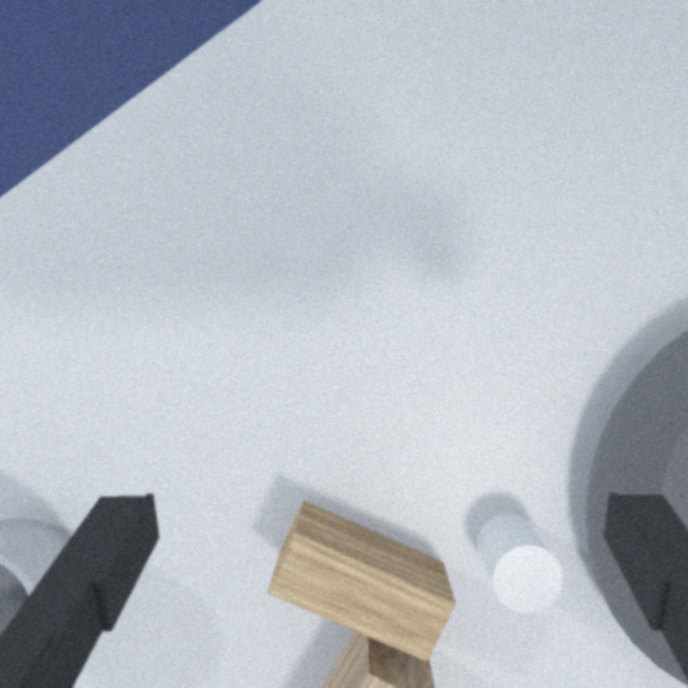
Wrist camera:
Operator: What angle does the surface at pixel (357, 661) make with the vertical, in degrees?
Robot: 0
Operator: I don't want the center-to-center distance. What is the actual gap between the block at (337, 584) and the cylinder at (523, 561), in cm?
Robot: 1.7
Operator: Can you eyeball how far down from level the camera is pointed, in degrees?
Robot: 84
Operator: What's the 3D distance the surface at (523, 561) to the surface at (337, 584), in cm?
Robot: 7.8
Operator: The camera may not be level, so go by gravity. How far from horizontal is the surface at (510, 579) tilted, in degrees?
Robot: 0
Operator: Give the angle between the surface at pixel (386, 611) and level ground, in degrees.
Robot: 0
